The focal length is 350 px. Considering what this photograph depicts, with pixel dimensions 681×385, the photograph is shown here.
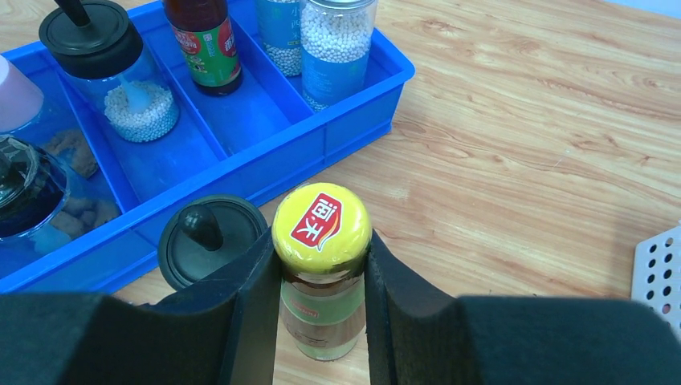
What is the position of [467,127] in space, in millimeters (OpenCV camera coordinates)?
(143, -69, 379)

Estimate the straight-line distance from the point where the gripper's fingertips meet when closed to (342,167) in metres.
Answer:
0.20

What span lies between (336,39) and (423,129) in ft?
0.51

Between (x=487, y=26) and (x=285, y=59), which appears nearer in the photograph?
(x=285, y=59)

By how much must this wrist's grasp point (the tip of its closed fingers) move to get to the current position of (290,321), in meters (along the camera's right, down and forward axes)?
(-0.015, 0.040, 0.007)

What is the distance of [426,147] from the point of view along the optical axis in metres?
0.36

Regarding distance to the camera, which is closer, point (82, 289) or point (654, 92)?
point (82, 289)

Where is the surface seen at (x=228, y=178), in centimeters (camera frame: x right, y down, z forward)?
(-8.0, -0.9, 25.2)

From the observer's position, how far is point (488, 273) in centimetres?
30.5

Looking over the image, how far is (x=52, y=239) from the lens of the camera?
0.22 m

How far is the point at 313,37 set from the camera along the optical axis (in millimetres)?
265

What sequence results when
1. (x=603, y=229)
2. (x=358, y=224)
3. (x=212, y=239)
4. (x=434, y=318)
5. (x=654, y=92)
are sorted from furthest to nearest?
(x=654, y=92), (x=603, y=229), (x=212, y=239), (x=358, y=224), (x=434, y=318)

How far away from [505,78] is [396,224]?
24.4cm

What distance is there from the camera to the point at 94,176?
1.045 feet

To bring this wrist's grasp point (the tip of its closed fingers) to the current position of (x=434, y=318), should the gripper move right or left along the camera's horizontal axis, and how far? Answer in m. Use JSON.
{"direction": "right", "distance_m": 0.018}

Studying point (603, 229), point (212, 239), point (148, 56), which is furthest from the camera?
point (603, 229)

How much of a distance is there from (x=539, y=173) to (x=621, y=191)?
0.283ft

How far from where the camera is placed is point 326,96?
0.31 m

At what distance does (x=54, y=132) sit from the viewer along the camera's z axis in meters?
0.32

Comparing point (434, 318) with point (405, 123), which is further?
point (405, 123)

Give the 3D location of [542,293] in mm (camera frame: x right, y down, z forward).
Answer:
(180, 90, 300)

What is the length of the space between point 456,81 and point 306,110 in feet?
0.68

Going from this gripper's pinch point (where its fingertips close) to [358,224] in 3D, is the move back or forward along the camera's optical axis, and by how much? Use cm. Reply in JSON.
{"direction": "back", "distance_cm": 3.6}

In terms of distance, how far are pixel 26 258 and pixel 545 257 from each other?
409 millimetres

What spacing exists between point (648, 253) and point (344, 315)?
12.40 inches

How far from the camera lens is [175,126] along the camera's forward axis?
34.9 cm

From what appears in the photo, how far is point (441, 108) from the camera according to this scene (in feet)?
1.27
